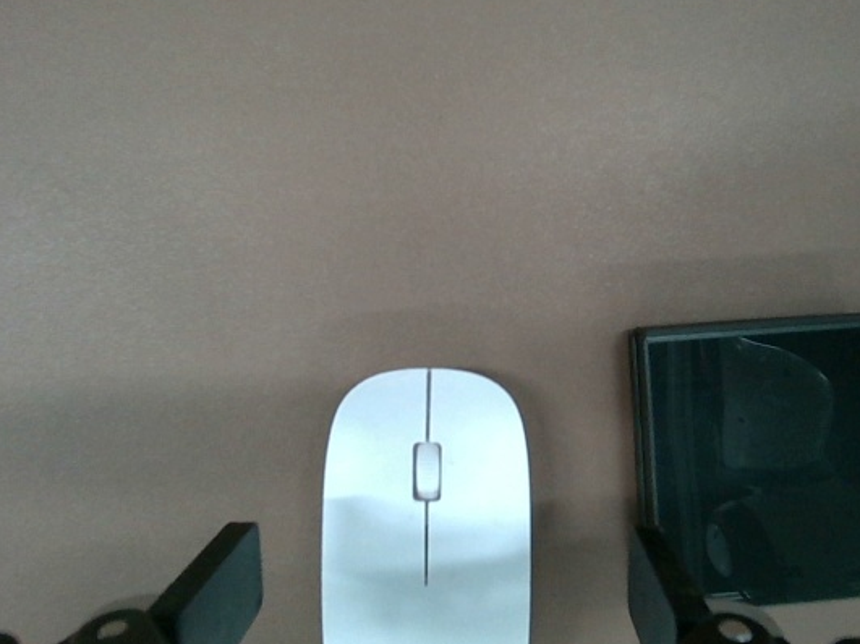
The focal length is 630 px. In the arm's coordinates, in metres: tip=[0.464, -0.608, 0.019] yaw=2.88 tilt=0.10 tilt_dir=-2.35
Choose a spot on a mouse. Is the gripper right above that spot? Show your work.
Mouse: at (426, 555)
Where the gripper would land: (445, 560)
Offset right in the image ≈ -0.005 m
Offset up in the image ≈ 0.002 m
Image right, in the arm's axes = (cos(yaw), sin(yaw)) = (cos(2.88), sin(2.88)) = (-0.966, 0.259)
Image up, in the arm's axes = (-sin(yaw), cos(yaw)) = (-0.259, -0.966)
Move = offset right · image right + offset up · image up = -0.005 · (-0.966, 0.259) + 0.002 · (-0.259, -0.966) = (0.004, -0.003) m
Goal = tip + move = (0.464, -0.608) + (0.004, -0.003) = (0.468, -0.611) m
Length of the move = √(0.004² + (-0.003)²) = 0.005 m
Lined up (within 0.02 m)? 0.005 < 0.02, so yes
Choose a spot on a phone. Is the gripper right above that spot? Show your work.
Phone: at (766, 457)
Where the gripper would land: (445, 560)
Offset right in the image ≈ 0.093 m
Offset up in the image ≈ 0.023 m
Image right, in the arm's axes = (cos(yaw), sin(yaw)) = (cos(2.88), sin(2.88)) = (-0.966, 0.259)
Image up, in the arm's axes = (-sin(yaw), cos(yaw)) = (-0.259, -0.966)
Move = offset right · image right + offset up · image up = 0.093 · (-0.966, 0.259) + 0.023 · (-0.259, -0.966) = (-0.096, 0.002) m
Goal = tip + move = (0.464, -0.608) + (-0.096, 0.002) = (0.368, -0.606) m
Length of the move = √((-0.096)² + 0.002²) = 0.096 m
Lined up (within 0.02 m)? 0.096 ≥ 0.02, so no
